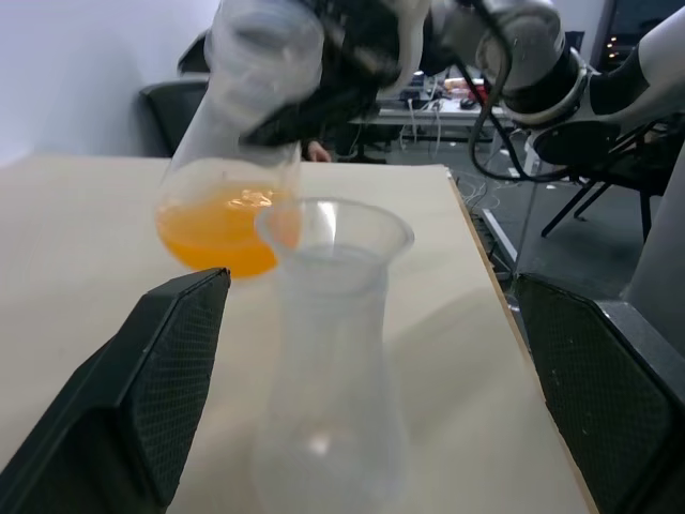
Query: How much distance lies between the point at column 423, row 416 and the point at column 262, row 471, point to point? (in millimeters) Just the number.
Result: 90
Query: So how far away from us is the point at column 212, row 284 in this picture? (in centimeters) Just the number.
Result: 9
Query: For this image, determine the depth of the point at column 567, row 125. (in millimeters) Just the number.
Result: 342
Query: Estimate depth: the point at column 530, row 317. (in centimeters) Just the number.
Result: 9
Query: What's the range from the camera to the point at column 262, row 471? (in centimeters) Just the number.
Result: 20
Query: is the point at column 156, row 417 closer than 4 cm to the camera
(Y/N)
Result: N
